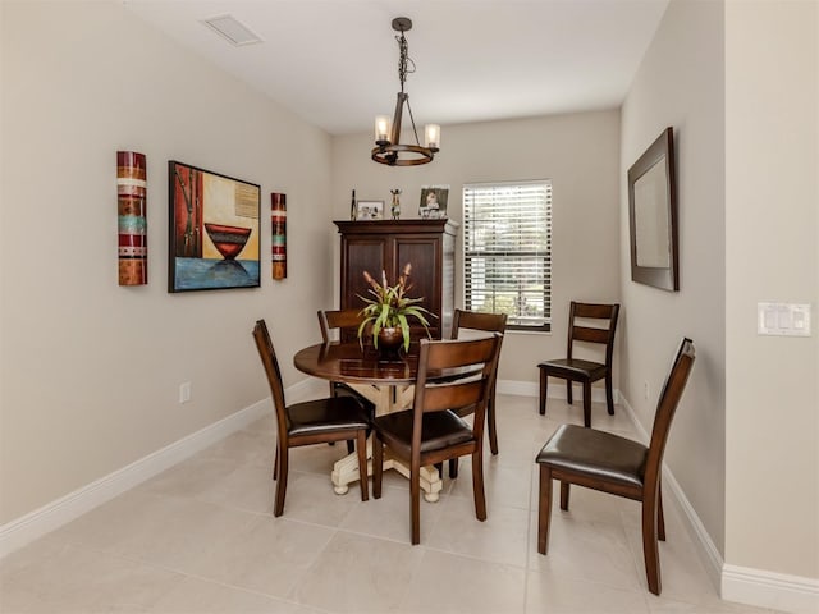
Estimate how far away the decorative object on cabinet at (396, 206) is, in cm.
455.1
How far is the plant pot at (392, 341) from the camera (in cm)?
259.2
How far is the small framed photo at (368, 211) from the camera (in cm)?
484.0
